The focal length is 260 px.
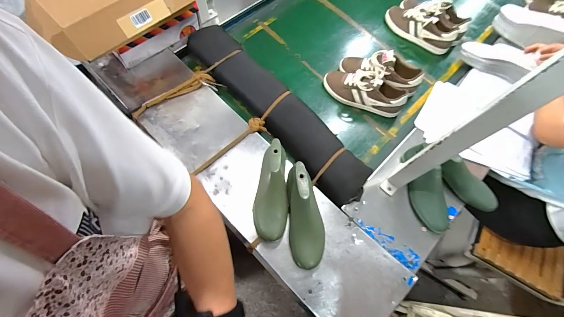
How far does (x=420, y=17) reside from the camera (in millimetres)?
959

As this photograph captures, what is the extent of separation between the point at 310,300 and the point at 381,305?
0.168 m

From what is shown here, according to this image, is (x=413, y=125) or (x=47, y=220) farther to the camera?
(x=413, y=125)

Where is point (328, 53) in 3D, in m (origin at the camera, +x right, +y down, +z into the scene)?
(0.179, -0.409, 1.028)

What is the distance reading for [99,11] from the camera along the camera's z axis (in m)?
0.654

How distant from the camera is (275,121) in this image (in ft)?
2.633

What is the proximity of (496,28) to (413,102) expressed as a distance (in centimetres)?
50.6

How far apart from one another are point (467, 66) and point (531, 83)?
74.1 cm

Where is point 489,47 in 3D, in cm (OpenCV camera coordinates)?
(73.4, -39.4, 94.6)

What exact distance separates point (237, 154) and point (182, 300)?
0.442m

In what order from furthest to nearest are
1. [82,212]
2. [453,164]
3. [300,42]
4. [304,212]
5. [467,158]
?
[300,42]
[467,158]
[453,164]
[304,212]
[82,212]

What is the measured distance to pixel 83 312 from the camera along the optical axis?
0.729 feet

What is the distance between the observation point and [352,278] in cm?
64.5

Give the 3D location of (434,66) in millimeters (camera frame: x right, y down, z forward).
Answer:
(613, -372, 1069)

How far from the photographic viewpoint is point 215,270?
0.348m

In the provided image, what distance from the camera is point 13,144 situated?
160 millimetres

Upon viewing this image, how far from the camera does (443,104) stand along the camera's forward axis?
886mm

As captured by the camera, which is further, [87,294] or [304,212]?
[304,212]

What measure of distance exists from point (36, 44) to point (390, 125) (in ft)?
2.896

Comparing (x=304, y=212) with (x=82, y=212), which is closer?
(x=82, y=212)

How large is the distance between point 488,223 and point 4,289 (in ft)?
3.812

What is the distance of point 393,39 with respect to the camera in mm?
1049

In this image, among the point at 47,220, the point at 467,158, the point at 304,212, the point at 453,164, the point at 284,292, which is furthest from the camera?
the point at 284,292
